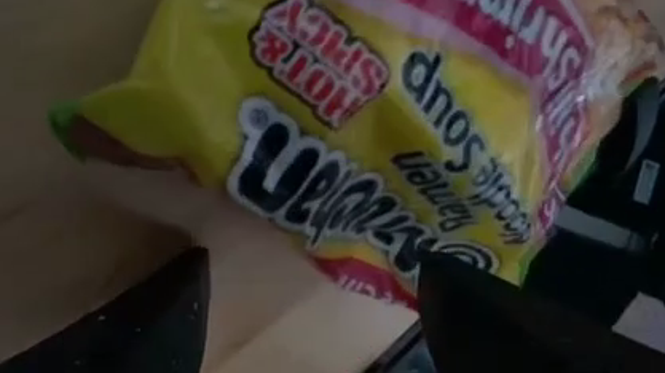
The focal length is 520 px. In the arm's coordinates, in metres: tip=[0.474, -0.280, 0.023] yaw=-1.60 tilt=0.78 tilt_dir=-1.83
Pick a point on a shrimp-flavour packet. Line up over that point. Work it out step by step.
Shrimp-flavour packet: at (396, 99)
Where the gripper would land: (254, 233)
Gap right in the picture ≈ 0.005 m
Gap up in the picture ≈ 0.040 m
Picture right, in the arm's axes = (cos(yaw), sin(yaw)) = (cos(-1.60), sin(-1.60)) = (-0.029, -1.000)
Picture up, in the arm's axes = (-sin(yaw), cos(yaw)) = (1.000, -0.029)
Move = gap right · picture right + gap up · picture up = 0.005 · (-0.029, -1.000) + 0.040 · (1.000, -0.029) = (0.040, -0.006) m
New position = tip + move = (0.474, -0.280) + (0.040, -0.006) = (0.514, -0.286) m
Distance to move = √(0.040² + (-0.006)²) = 0.040 m
Lined up before the move (within 0.02 m)? 0.040 ≥ 0.02, so no
